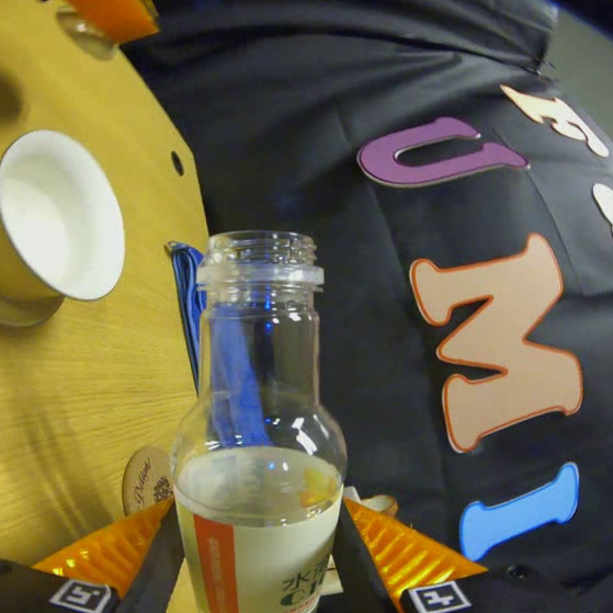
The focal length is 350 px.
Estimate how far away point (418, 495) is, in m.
0.522
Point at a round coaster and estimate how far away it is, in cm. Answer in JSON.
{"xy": [149, 472], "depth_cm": 27.4}
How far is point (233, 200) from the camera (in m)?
0.630
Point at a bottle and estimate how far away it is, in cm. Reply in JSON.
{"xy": [261, 450], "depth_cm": 9.5}
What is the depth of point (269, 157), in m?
0.616
